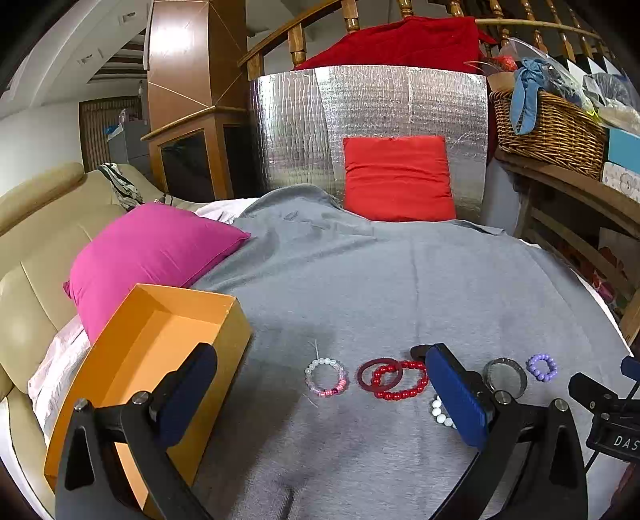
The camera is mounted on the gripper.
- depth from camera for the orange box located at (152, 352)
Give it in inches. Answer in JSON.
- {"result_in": 11.0}
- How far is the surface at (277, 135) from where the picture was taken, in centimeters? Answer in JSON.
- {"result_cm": 94.1}
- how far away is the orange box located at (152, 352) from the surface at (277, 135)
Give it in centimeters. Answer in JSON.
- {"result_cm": 97.2}
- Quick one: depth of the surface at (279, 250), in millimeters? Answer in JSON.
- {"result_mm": 559}
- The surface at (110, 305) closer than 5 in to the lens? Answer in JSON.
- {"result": false}
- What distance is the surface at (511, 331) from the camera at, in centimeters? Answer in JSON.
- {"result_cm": 27.7}
